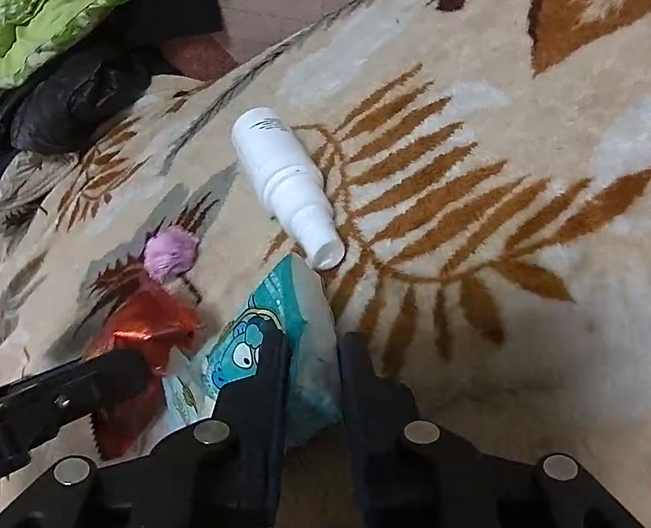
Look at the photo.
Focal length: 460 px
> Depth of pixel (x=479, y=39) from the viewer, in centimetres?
The depth is 19.6 cm.
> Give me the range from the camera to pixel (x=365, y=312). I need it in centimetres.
I'd say 15.7 cm.
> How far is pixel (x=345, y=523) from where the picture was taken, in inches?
It's 4.7 in away.
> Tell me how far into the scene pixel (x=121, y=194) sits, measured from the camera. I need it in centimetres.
The camera is 37.2 cm from pixel (x=121, y=194).
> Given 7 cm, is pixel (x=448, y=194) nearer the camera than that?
No
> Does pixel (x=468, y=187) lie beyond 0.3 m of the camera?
No
